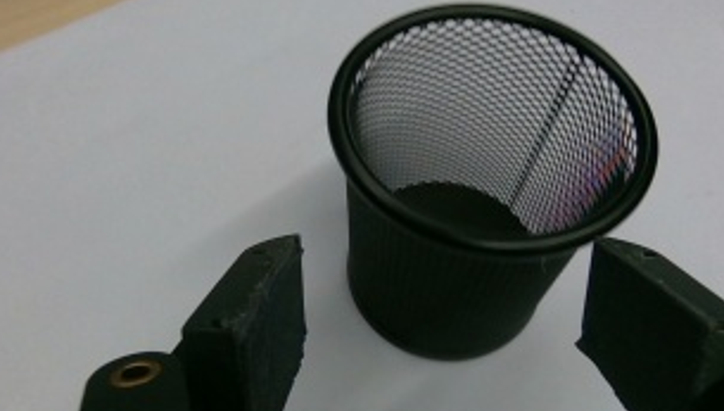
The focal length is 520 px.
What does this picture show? It shows a black wire mesh cup on a white surface between two dark gripper jaws.
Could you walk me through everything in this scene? A round black mesh holder with an open top stands on a white surface, and it looks empty. Two dark gripper fingers reach in from the bottom, one on each side of it. A bit of light wood-coloured surface shows in the top left corner.
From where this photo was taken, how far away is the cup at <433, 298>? Around 16.0 cm.
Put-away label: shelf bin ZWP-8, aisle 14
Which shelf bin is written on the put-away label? ZWP-8
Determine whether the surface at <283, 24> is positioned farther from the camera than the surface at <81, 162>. yes
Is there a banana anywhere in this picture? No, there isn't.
